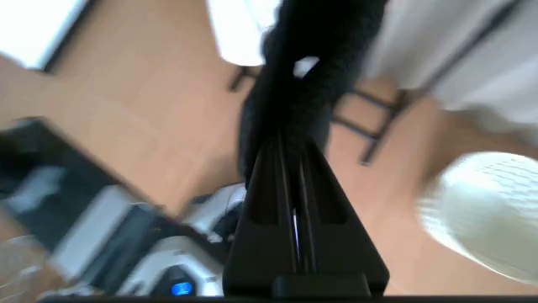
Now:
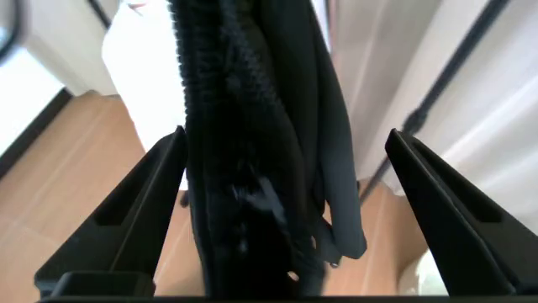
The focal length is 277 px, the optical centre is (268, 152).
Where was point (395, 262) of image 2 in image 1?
[427, 170]
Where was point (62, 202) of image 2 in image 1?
[127, 71]
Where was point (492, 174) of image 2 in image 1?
out of view
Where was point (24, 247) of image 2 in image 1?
[100, 107]
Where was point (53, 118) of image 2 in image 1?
out of view
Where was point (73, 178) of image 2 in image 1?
[135, 50]
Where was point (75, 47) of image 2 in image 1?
out of view
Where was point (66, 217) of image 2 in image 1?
[131, 86]
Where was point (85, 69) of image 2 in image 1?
out of view
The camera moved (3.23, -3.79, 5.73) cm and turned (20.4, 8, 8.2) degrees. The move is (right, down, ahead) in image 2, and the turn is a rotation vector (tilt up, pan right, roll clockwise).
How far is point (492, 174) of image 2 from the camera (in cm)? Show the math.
In image 1: out of view, so can't triangulate
Depth ≈ 87.3 cm
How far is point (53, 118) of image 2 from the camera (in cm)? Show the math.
In image 1: out of view, so can't triangulate
Depth ≈ 163.1 cm
